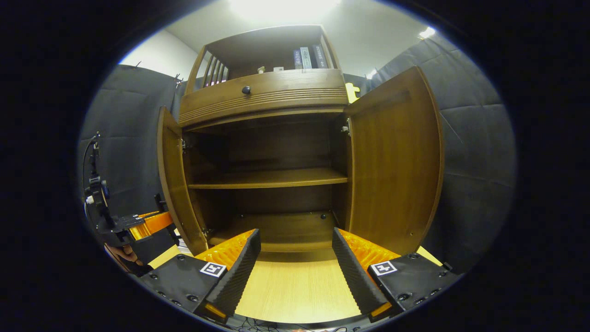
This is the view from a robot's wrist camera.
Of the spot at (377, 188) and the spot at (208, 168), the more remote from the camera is the spot at (208, 168).
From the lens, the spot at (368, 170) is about 12 in away.
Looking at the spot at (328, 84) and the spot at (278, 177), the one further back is the spot at (278, 177).
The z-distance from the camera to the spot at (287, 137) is 30 in.
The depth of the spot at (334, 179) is 17 in.
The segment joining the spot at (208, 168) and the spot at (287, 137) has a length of 17 in.
